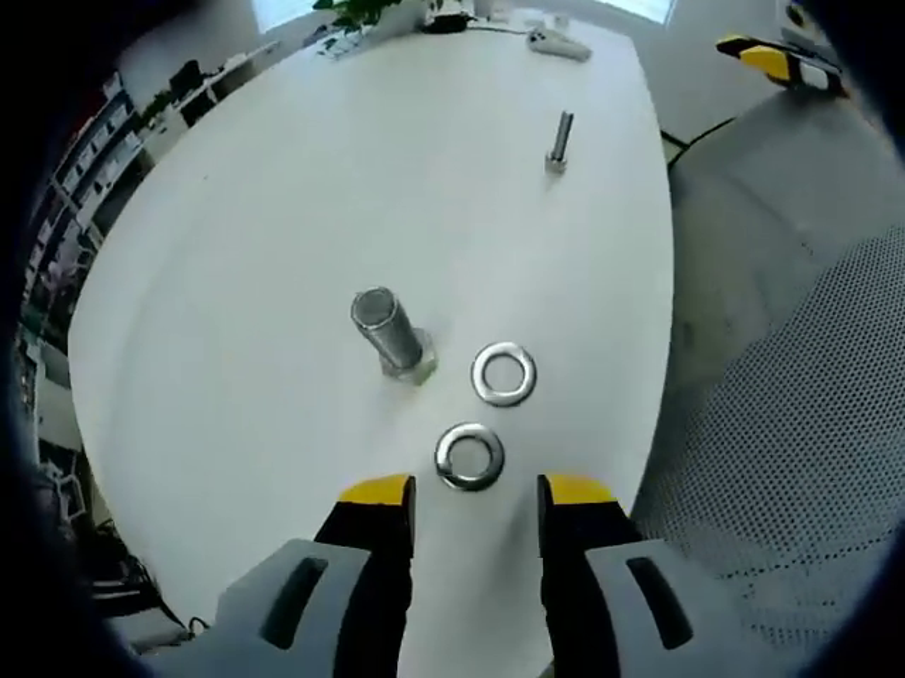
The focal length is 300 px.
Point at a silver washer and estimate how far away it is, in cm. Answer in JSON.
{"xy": [460, 431], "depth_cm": 15.7}
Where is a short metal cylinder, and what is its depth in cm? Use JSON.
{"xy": [378, 314], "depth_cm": 10.6}
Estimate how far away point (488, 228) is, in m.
0.203
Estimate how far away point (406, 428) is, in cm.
15.8
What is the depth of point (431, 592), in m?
0.126
